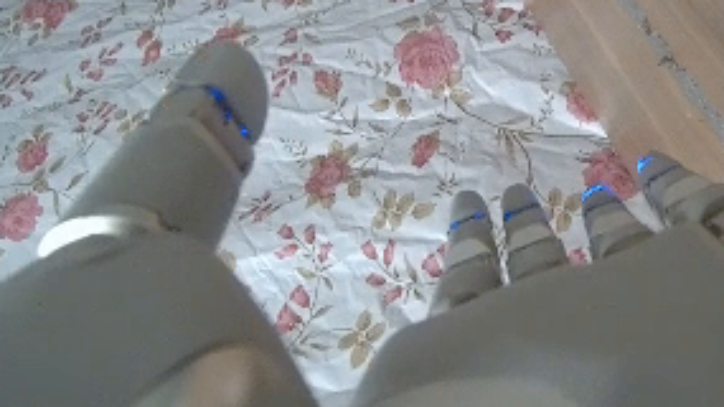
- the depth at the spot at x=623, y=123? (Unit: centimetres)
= 46.0
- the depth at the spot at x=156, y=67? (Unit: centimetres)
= 87.0
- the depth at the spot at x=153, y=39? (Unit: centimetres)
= 89.8
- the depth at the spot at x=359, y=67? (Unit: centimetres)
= 72.5
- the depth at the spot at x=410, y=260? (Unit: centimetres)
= 59.6
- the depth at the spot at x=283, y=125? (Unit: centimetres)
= 74.2
